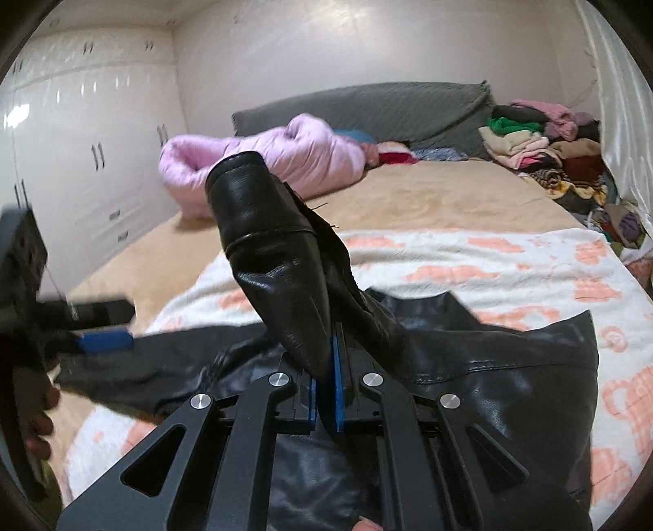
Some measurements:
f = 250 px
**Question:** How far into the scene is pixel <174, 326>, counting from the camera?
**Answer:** About 1.3 feet.

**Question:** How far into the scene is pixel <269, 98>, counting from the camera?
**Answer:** About 6.0 feet.

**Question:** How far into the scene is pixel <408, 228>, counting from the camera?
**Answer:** About 2.0 feet.

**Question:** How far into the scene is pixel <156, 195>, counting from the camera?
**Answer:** About 6.4 feet.

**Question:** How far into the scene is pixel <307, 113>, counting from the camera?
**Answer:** About 5.6 feet.

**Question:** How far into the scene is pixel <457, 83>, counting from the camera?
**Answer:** About 4.4 feet.

